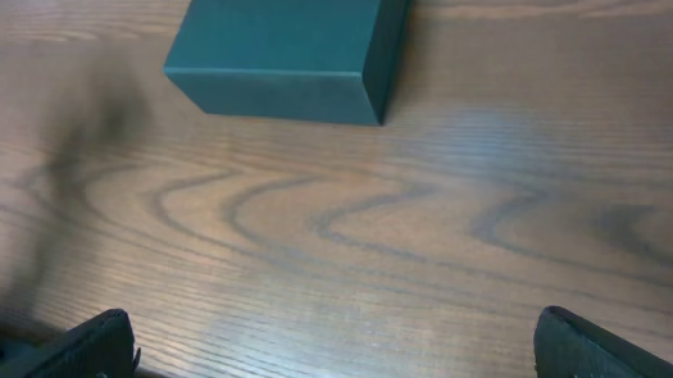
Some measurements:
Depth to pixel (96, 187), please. It's about 47.0 cm away.
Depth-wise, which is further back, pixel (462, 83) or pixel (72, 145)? Pixel (72, 145) is more distant.
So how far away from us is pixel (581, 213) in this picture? Depth: 32.2 cm.
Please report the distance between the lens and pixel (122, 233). Maybe 43.6 cm.
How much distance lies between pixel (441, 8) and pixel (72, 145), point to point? That's roughly 46.3 cm.
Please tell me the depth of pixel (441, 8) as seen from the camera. 42.8 cm, roughly.
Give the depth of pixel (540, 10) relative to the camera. It's roughly 39.5 cm from the lens.
